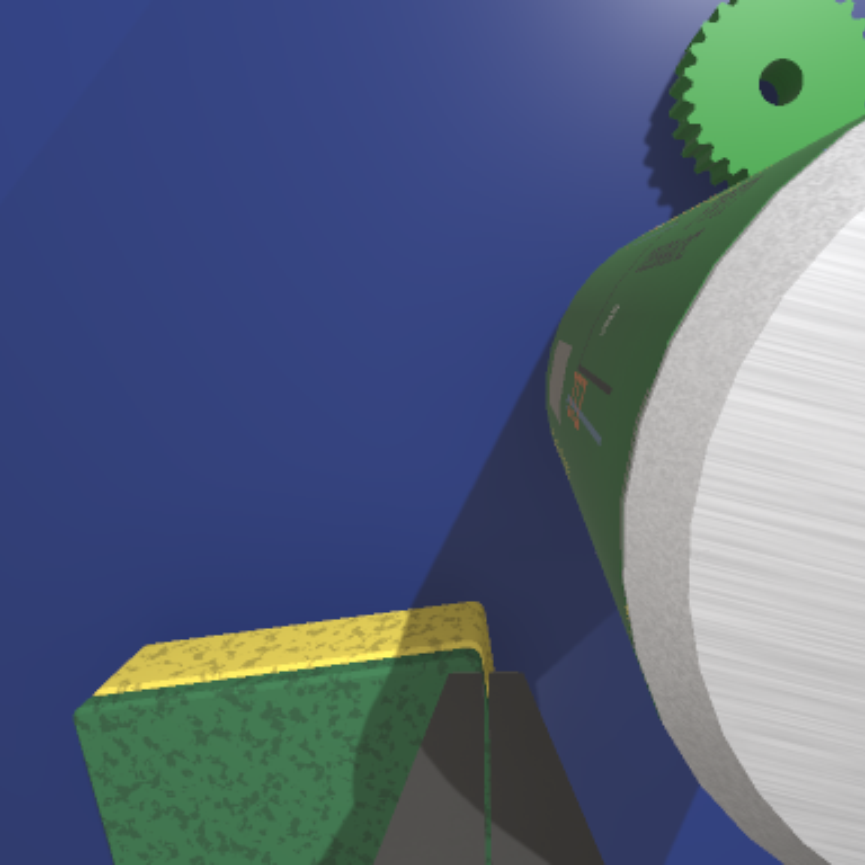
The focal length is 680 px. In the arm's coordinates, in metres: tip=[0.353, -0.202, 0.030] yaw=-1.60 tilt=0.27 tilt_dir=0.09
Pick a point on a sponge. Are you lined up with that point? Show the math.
Sponge: at (273, 737)
Going straight down, the gripper lands at: (491, 571)
Offset right in the image: about -0.045 m
Offset up in the image: about -0.024 m
Image right, in the arm's axes = (cos(yaw), sin(yaw)) = (cos(-1.60), sin(-1.60)) = (-0.029, -1.000)
Image up, in the arm's axes = (-sin(yaw), cos(yaw)) = (1.000, -0.029)
Move = offset right * image right + offset up * image up = -0.045 * (-0.029, -1.000) + (-0.024) * (1.000, -0.029) = (-0.023, 0.046) m
New position = tip + move = (0.353, -0.202) + (-0.023, 0.046) = (0.330, -0.156) m
Distance to move = sqrt((-0.023)^2 + 0.046^2) = 0.051 m
Lined up (within 0.02 m)? 0.051 >= 0.02, so no
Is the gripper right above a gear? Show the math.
Gear: at (791, 59)
Going straight down, the gripper lands at: (491, 571)
Offset right in the image: about 0.060 m
Offset up in the image: about 0.110 m
Image right, in the arm's axes = (cos(yaw), sin(yaw)) = (cos(-1.60), sin(-1.60)) = (-0.029, -1.000)
Image up, in the arm's axes = (-sin(yaw), cos(yaw)) = (1.000, -0.029)
Move = offset right * image right + offset up * image up = 0.060 * (-0.029, -1.000) + 0.110 * (1.000, -0.029) = (0.108, -0.063) m
New position = tip + move = (0.353, -0.202) + (0.108, -0.063) = (0.461, -0.265) m
Distance to move = sqrt(0.108^2 + (-0.063)^2) = 0.125 m
Lined up (within 0.02 m)? 0.125 >= 0.02, so no
